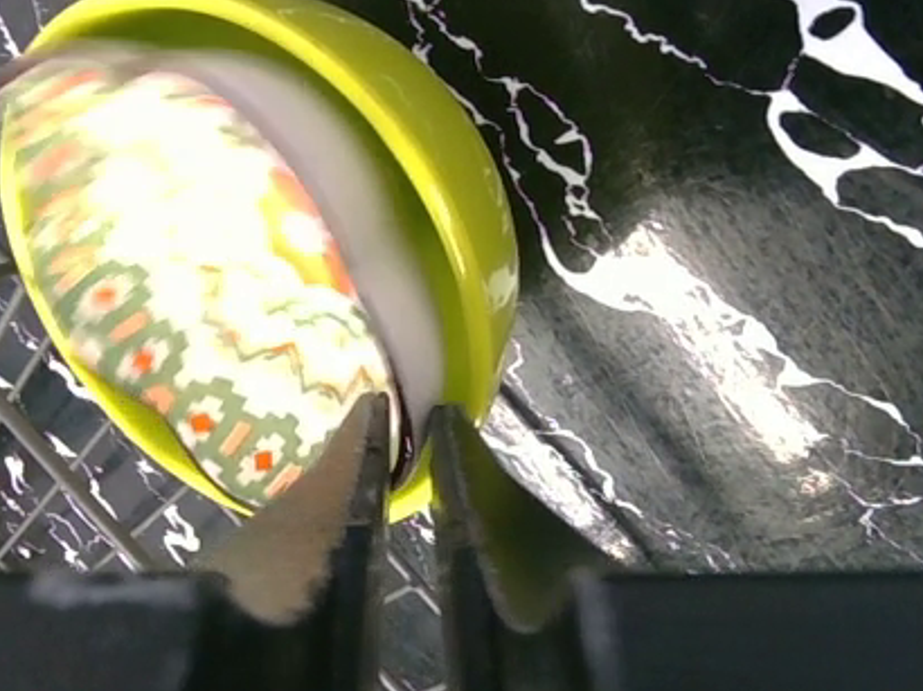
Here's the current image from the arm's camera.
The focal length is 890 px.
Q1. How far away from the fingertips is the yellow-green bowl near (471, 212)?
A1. My estimate: 0.036 meters.

